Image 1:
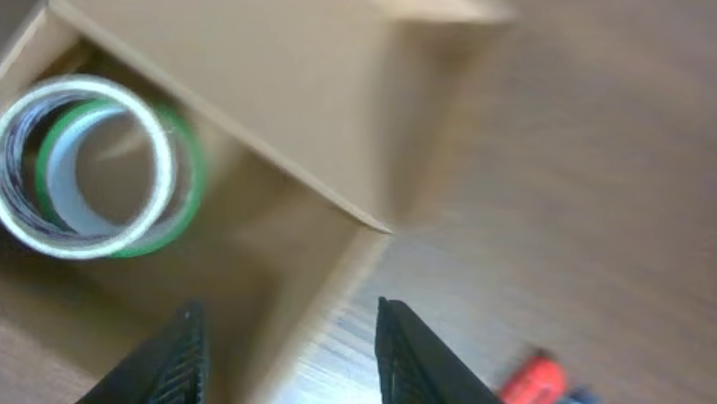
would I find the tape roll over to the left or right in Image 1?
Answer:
Left
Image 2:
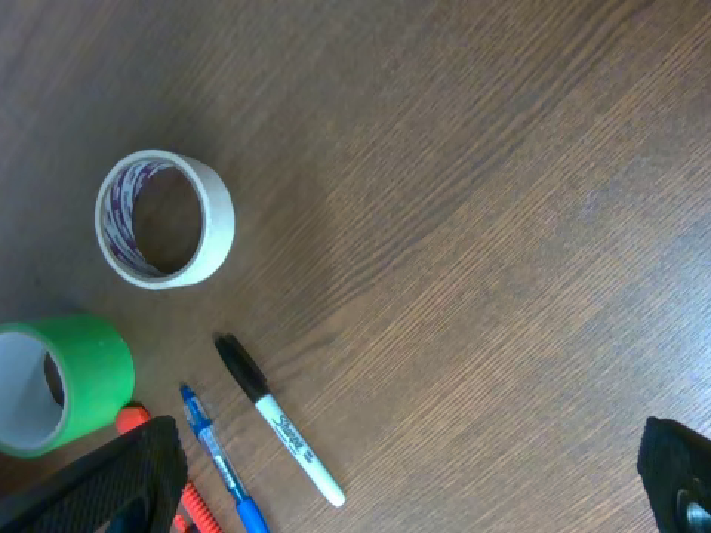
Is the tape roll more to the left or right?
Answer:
Left
